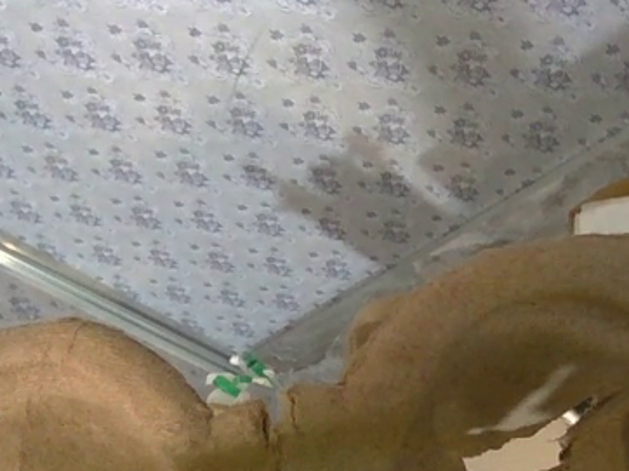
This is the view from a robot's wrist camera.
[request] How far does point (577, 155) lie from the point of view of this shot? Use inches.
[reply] 31.1 in
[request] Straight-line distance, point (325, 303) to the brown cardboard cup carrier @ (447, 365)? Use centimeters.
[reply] 96.9 cm
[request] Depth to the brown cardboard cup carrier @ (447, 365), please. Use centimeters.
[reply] 9.1 cm
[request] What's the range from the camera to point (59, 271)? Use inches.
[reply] 40.9 in
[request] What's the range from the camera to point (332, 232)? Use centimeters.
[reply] 94.1 cm
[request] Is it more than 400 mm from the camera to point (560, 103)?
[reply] yes
